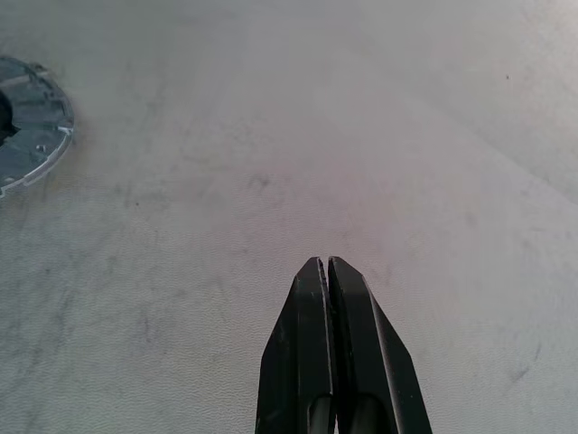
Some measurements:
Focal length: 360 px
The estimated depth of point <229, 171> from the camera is 6.7 inches.
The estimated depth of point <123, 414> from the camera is 4.7 inches.
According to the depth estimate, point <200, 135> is 6.8 inches from the camera.
